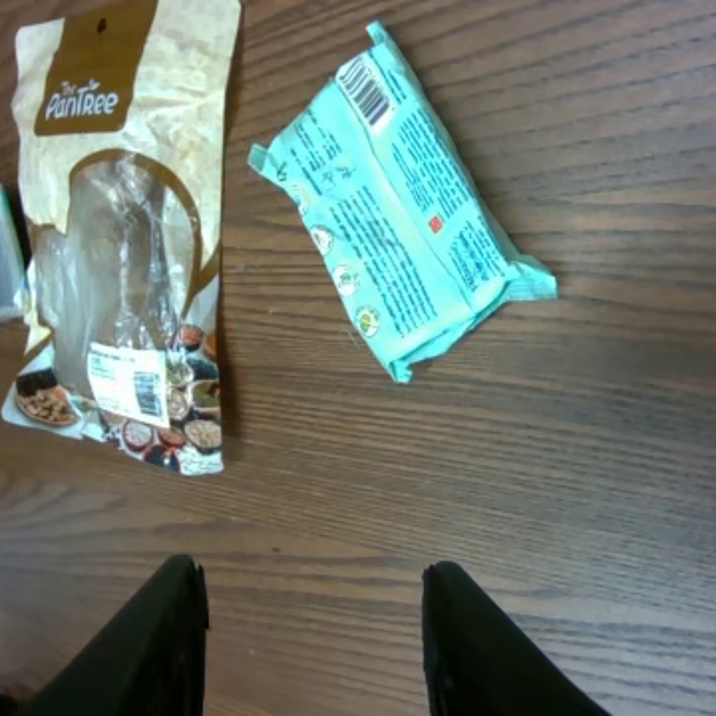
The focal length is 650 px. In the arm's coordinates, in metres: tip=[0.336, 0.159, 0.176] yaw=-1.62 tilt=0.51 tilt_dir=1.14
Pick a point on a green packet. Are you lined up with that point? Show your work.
Green packet: at (426, 265)
Where the gripper would land: (549, 343)
Offset right in the picture ≈ -0.043 m
Offset up in the picture ≈ 0.031 m
Picture right, in the arm's axes = (cos(yaw), sin(yaw)) = (cos(-1.62), sin(-1.62)) = (-0.049, -0.999)
Picture up, in the arm's axes = (-sin(yaw), cos(yaw)) = (0.999, -0.049)
Move = offset right · picture right + offset up · picture up = -0.043 · (-0.049, -0.999) + 0.031 · (0.999, -0.049) = (0.033, 0.041) m
Goal = tip + move = (0.336, 0.159) + (0.033, 0.041) = (0.369, 0.200) m
Length of the move = √(0.033² + 0.041²) = 0.053 m
Lined up (within 0.02 m)? 0.053 ≥ 0.02, so no
